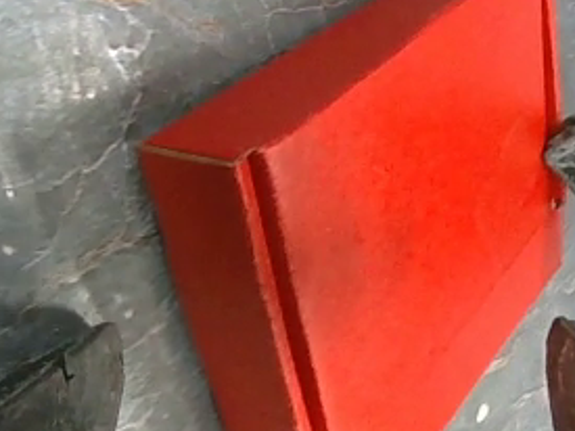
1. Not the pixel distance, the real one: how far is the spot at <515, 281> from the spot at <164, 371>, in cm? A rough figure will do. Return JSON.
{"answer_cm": 11}
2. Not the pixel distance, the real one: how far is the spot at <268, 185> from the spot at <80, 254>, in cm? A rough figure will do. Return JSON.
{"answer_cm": 4}
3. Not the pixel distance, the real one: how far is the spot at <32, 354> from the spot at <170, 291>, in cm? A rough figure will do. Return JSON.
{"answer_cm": 3}
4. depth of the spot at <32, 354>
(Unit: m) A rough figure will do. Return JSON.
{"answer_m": 0.14}
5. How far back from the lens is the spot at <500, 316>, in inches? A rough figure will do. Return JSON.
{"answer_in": 9}
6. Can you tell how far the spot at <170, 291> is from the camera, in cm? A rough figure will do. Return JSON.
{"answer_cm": 16}
